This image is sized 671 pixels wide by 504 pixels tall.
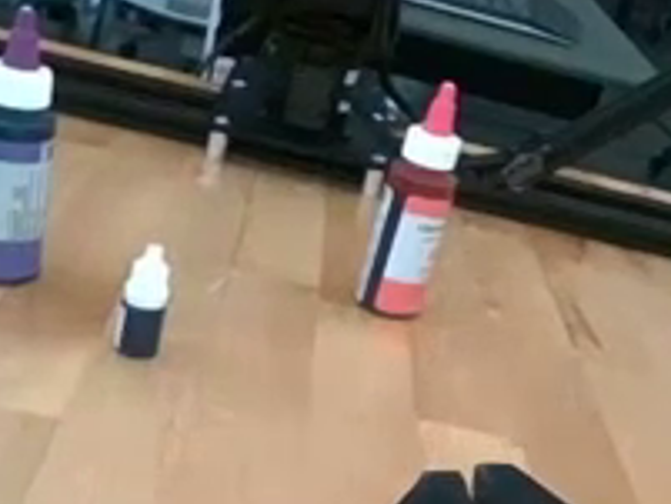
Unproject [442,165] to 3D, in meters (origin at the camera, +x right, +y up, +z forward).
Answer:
(0.053, 0.042, 0.530)

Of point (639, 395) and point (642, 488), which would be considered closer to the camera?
point (642, 488)

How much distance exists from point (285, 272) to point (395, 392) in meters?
0.12

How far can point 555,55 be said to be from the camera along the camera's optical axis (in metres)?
1.05

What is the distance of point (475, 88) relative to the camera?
41.66 inches

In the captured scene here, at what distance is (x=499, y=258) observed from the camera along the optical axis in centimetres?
68.1

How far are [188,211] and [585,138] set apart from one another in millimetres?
295

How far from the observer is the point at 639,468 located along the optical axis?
47.0 centimetres

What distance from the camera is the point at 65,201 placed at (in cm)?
59.1

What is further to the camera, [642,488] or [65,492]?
[642,488]

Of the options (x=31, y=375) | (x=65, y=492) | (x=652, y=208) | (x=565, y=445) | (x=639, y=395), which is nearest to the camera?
(x=65, y=492)

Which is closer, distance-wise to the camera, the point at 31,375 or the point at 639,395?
the point at 31,375

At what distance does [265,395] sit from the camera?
0.45m

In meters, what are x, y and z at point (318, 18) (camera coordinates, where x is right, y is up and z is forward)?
(-0.010, 0.148, 0.703)

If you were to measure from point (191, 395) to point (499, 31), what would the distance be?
2.352 feet

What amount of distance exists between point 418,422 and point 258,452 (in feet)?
0.28

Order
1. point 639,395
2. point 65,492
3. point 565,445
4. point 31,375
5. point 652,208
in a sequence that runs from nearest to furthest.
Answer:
point 65,492, point 31,375, point 565,445, point 639,395, point 652,208

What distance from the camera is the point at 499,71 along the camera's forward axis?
1.05 meters

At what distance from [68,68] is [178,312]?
0.32 metres

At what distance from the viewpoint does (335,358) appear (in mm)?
499

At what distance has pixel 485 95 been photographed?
41.67 inches

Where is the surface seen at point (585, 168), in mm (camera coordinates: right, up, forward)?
(197, 64, 846)

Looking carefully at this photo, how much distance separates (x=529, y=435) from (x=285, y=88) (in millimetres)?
344
